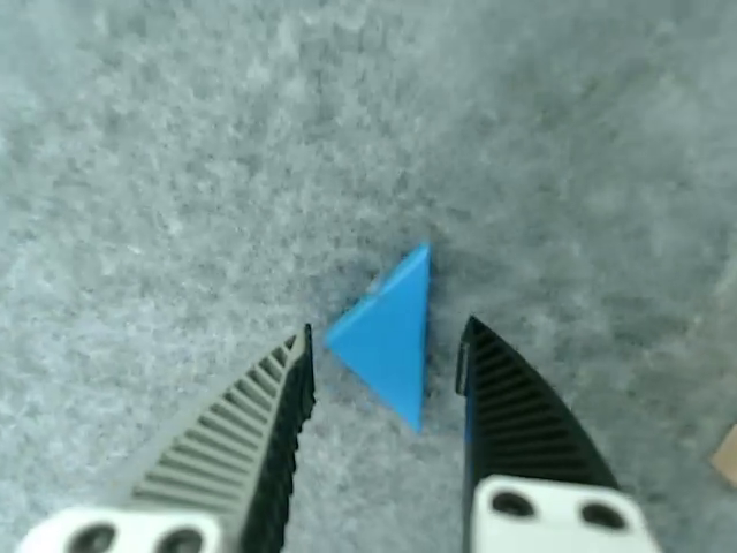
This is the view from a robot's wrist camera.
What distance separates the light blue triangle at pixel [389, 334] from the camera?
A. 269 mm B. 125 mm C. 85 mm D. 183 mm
B.
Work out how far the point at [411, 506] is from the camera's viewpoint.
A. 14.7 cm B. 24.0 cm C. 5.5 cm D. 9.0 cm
A.
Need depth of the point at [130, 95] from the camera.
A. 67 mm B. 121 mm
B.
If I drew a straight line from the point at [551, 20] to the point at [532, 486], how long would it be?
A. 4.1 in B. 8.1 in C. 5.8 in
A.
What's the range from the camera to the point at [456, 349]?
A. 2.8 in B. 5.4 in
B.
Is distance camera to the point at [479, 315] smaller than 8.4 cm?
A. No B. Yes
A.
